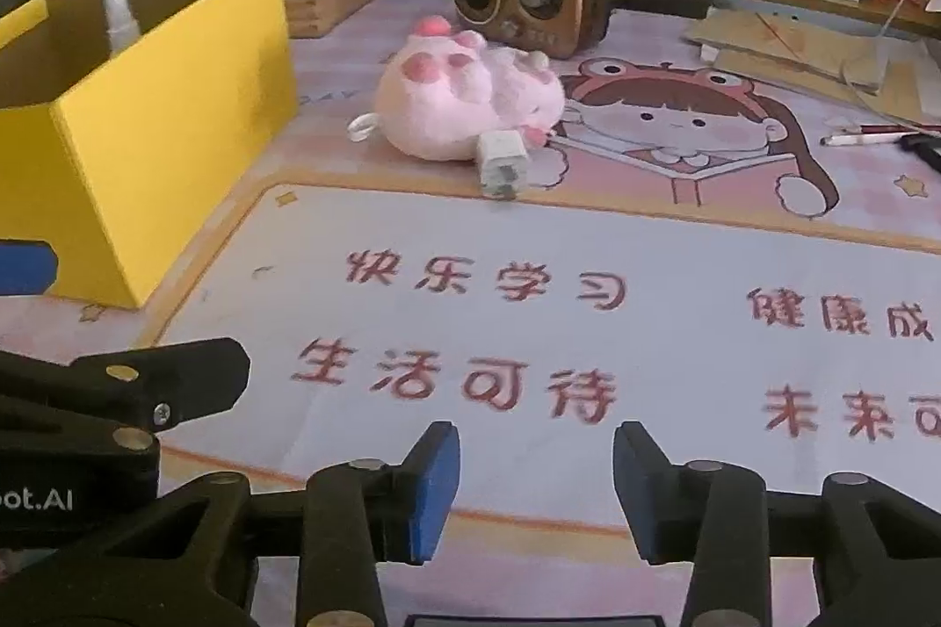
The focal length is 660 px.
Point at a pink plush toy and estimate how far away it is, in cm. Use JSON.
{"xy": [451, 87], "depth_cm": 34.5}
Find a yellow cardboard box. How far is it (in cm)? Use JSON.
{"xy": [31, 134], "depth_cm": 21.9}
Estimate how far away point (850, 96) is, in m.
0.48
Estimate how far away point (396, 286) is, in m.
0.31
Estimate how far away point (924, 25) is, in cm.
57.4
